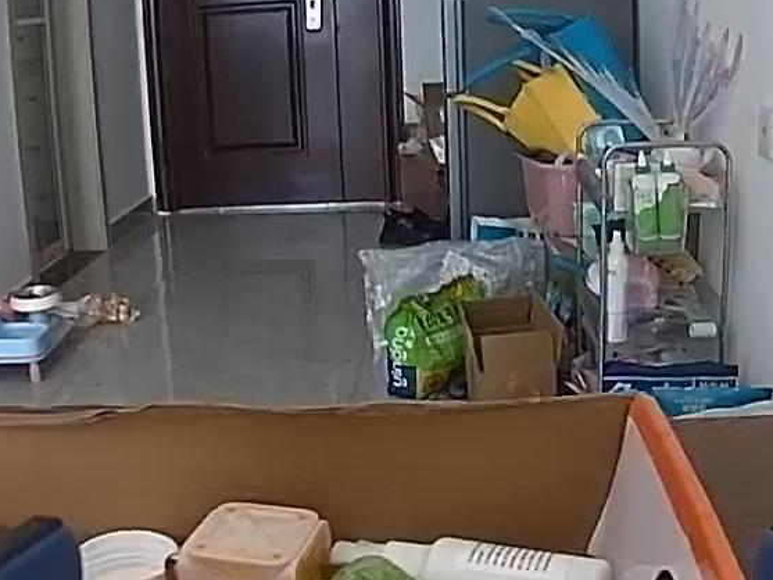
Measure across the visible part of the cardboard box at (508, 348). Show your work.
Physical size ≈ 20.2 cm
Endpoints: (465, 352), (559, 344)
Apparent size = √((559 - 465)² + (352 - 344)²) = 94 px
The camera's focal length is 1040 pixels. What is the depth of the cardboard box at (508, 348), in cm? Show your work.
Distance = focal length × physical size / apparent size = 1040 × 20.2 / 94 = 223.5 cm
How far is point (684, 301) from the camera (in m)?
1.955
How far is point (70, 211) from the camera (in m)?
3.843
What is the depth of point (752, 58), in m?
1.764
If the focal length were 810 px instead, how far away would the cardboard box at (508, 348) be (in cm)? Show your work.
Distance = focal length × physical size / apparent size = 810 × 20.2 / 94 = 174.1 cm
